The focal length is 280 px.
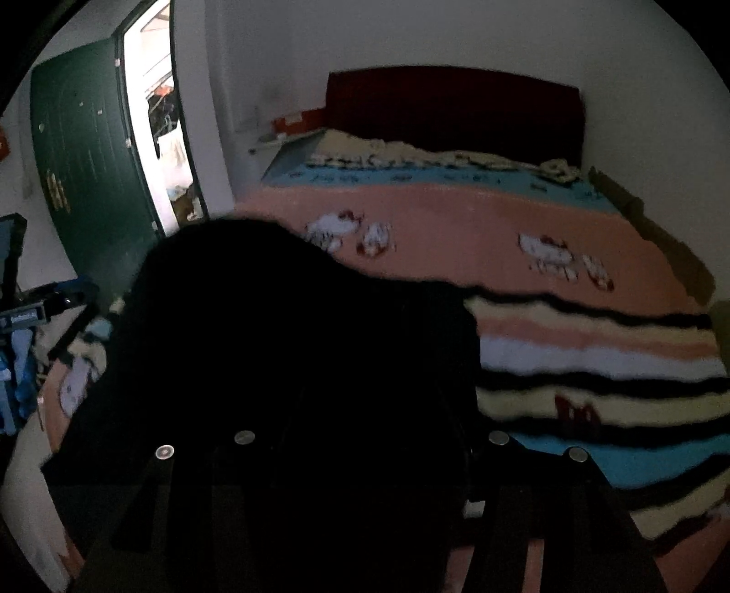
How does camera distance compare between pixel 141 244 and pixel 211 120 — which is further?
pixel 141 244

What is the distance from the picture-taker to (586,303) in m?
0.415

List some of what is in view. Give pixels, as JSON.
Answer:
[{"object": "stand", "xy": [18, 320]}, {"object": "green door", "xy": [86, 160]}]

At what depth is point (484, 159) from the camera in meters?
1.148

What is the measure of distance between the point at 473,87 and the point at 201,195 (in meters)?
1.627

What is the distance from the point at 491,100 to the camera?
1073 mm

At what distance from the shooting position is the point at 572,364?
1.026 feet

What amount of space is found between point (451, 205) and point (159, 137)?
121.15 inches

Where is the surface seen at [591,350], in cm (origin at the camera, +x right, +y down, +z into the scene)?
(33.2, 5.8, 32.5)

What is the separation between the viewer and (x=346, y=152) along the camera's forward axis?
1338mm

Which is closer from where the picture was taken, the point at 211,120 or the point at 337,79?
the point at 211,120

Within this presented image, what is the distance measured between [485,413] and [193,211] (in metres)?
3.241

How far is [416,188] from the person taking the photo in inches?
35.63

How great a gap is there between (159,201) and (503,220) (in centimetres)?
236.5

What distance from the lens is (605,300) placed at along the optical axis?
0.412m

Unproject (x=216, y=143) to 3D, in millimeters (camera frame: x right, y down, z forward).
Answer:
(-788, -859, 1090)

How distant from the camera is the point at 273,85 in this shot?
123.0cm

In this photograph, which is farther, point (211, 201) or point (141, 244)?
point (141, 244)
